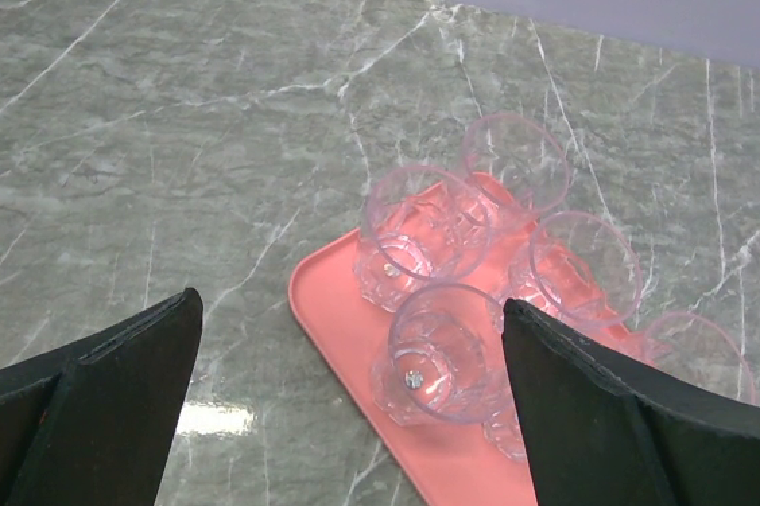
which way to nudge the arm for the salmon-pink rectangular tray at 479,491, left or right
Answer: Right
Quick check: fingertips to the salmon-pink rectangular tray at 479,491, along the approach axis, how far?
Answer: 1.9 cm
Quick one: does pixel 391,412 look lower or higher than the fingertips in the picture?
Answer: Lower
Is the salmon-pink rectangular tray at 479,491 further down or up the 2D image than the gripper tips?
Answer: Down
